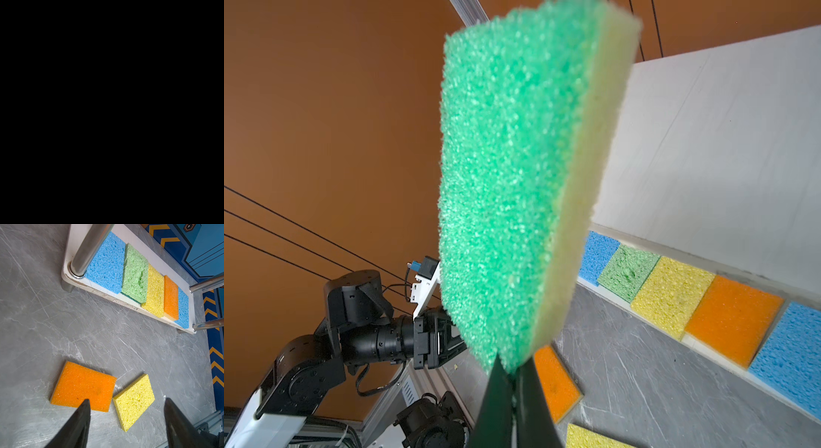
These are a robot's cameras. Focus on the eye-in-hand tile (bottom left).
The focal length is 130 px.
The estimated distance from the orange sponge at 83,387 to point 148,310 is 0.219 m.
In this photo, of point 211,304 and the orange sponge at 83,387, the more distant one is point 211,304.
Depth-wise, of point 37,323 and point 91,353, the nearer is point 37,323.
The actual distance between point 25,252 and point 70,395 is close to 0.257 m.
